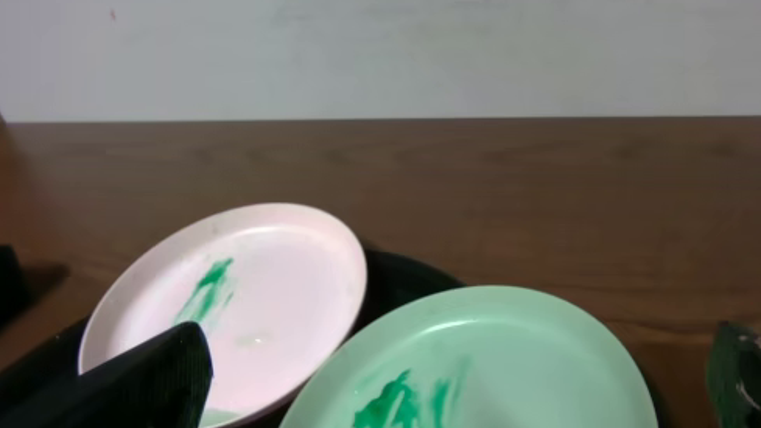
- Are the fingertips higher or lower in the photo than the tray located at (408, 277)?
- Lower
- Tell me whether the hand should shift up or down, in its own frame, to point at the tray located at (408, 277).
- Down
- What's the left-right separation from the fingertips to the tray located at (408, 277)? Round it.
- Left by 3 cm
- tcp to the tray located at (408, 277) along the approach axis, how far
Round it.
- 25 cm
